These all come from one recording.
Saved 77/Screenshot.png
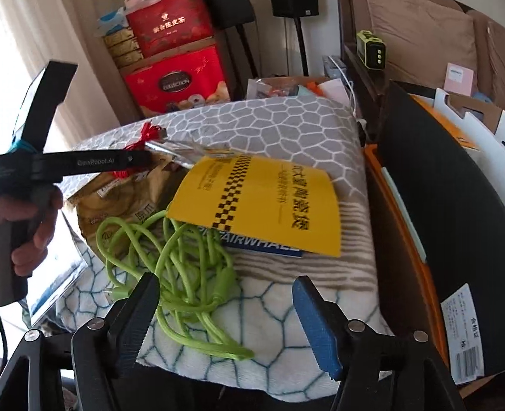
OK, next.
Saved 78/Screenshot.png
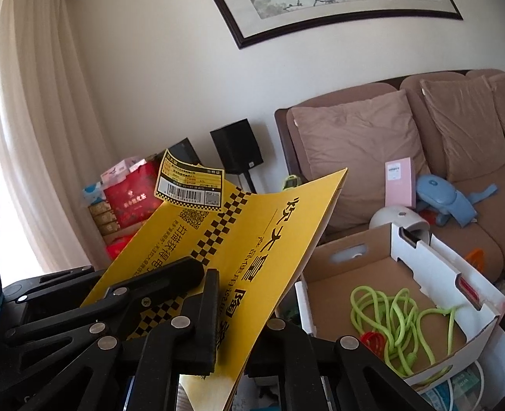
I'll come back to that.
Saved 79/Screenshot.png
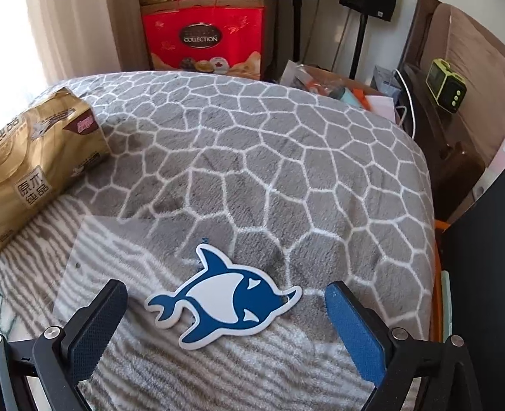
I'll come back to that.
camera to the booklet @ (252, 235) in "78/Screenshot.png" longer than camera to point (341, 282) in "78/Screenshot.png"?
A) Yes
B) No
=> B
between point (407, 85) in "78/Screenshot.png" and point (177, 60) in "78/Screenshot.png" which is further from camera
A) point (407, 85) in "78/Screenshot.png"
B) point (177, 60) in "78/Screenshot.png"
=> B
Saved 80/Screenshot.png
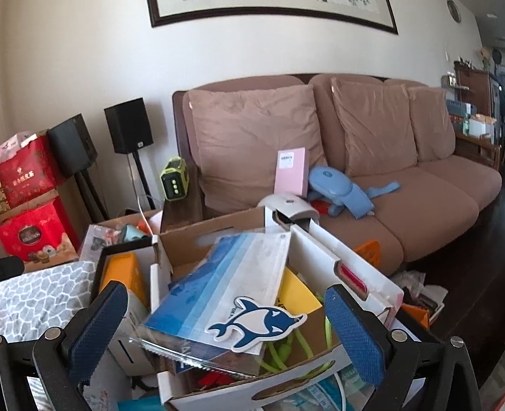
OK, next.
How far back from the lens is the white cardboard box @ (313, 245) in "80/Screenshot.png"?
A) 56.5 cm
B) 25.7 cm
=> B
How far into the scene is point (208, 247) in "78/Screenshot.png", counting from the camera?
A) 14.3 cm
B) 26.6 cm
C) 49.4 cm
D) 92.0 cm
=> A
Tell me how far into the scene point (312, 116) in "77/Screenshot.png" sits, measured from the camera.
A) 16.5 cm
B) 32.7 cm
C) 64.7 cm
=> B
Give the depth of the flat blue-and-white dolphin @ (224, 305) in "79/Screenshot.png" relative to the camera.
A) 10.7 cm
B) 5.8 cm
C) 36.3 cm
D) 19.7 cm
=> A
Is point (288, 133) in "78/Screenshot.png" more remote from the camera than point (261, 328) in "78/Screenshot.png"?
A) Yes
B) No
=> A
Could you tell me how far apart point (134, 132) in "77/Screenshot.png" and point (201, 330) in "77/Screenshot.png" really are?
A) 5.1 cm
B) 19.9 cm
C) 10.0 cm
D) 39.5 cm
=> D
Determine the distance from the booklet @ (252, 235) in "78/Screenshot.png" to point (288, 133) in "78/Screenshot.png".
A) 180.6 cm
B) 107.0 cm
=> B
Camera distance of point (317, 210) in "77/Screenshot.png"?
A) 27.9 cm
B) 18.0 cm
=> B
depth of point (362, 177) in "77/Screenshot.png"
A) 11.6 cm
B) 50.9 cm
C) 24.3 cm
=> C
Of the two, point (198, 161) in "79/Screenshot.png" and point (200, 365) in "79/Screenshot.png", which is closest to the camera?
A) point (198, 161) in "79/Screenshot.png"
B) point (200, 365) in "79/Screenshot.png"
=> B
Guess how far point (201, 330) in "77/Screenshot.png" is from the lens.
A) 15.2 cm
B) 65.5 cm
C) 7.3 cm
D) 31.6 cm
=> A
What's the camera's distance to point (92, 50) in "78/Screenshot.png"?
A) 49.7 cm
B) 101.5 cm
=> B
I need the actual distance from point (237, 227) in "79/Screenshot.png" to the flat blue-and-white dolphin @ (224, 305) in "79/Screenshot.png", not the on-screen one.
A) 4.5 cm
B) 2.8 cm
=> A
